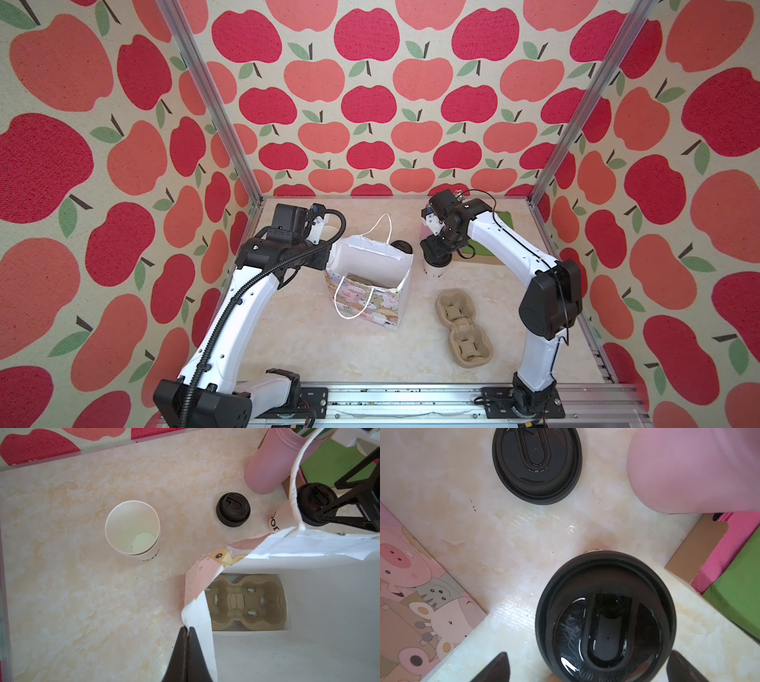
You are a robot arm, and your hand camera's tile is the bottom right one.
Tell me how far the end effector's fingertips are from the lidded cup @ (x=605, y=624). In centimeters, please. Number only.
2.0
